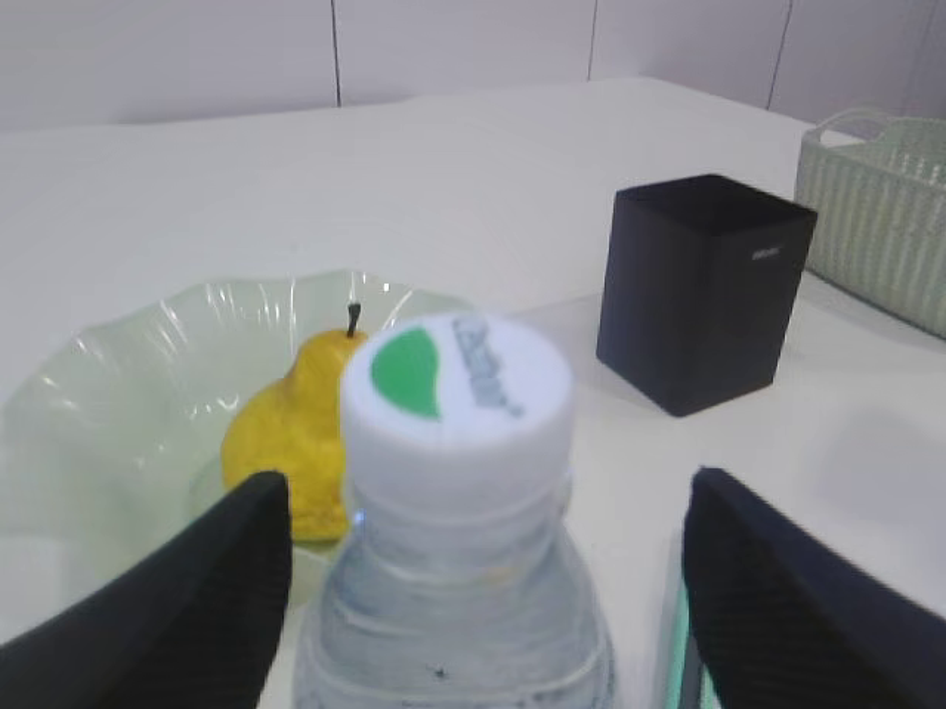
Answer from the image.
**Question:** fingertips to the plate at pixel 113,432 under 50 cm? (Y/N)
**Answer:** Y

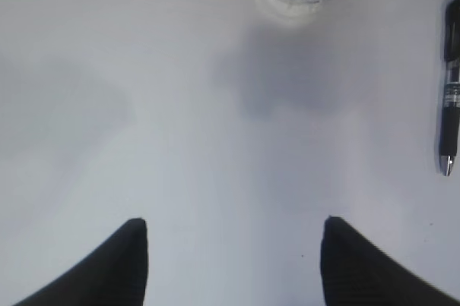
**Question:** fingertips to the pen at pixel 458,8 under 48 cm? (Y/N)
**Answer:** Y

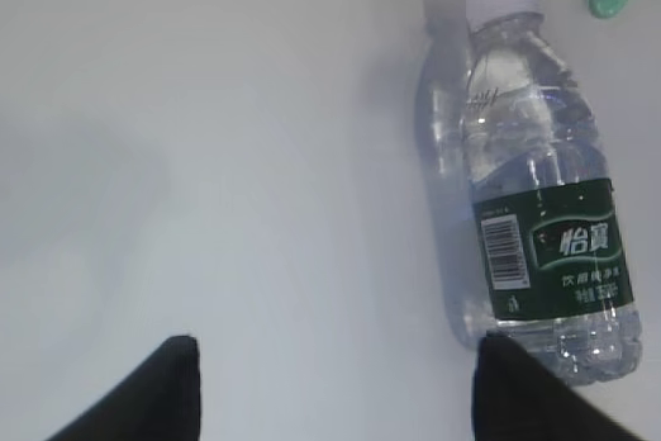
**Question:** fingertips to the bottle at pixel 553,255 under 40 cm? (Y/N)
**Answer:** Y

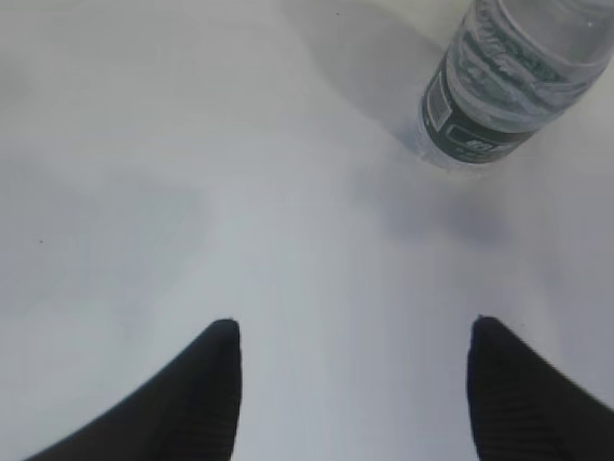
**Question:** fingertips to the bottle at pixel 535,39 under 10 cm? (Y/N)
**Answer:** N

